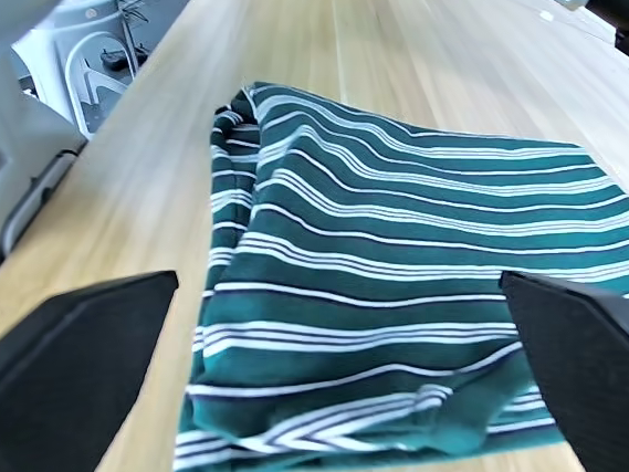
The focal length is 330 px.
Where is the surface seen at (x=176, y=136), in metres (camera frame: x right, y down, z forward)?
(-0.082, -0.059, 0.202)

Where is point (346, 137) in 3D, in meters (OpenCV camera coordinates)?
(0.021, -0.066, 0.229)

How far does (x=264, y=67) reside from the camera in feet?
0.932

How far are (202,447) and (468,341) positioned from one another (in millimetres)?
118

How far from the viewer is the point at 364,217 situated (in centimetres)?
18.7

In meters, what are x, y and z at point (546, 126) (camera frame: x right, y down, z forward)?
(0.237, -0.112, 0.354)

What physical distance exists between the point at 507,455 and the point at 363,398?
6.3 cm

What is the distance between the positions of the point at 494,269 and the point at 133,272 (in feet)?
0.602

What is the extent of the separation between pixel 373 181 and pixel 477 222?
70 mm

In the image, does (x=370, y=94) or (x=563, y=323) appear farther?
(x=370, y=94)

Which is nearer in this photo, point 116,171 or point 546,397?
point 546,397

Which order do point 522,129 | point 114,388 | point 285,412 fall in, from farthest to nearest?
point 522,129, point 285,412, point 114,388

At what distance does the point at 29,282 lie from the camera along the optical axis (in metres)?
0.127

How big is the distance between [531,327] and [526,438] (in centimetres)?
8.5

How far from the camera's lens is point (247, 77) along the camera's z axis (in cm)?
26.5

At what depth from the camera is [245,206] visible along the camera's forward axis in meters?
0.171

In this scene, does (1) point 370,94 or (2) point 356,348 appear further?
(1) point 370,94

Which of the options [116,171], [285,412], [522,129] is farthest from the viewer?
[522,129]

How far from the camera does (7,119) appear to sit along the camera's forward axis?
0.131 m

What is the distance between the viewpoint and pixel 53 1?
4.69 inches

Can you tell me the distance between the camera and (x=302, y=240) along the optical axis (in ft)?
0.526

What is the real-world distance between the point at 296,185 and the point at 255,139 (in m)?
0.053

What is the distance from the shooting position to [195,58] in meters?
0.266
